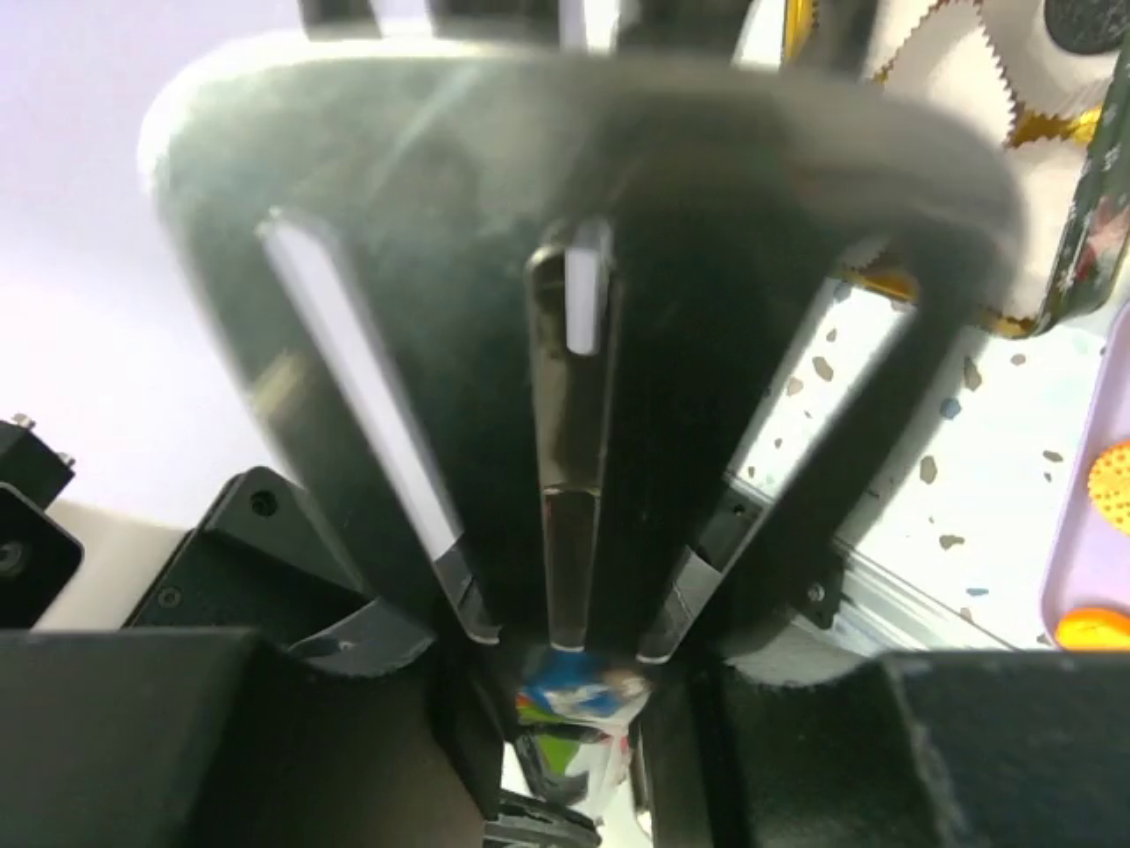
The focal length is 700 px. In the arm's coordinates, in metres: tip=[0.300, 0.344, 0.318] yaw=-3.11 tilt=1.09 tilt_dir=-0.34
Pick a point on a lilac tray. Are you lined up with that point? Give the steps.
Lilac tray: at (1088, 564)
Spot straight below the gripper: right of the image
Offset right in the image ≈ -0.003 m
Offset up in the image ≈ -0.150 m
Image right, in the arm's axes = (cos(yaw), sin(yaw)) = (cos(-3.11), sin(-3.11)) = (-1.000, -0.032)
Image up, in the arm's axes = (-sin(yaw), cos(yaw)) = (0.032, -1.000)
Move = offset right × image right + offset up × image up = -0.003 × (-1.000, -0.032) + (-0.150) × (0.032, -1.000) = (-0.002, 0.150) m
Goal = tip + move = (0.300, 0.344) + (-0.002, 0.150) = (0.298, 0.494) m
Length of the move = √((-0.002)² + 0.150²) = 0.150 m
Lined up (within 0.02 m)? 0.150 ≥ 0.02, so no
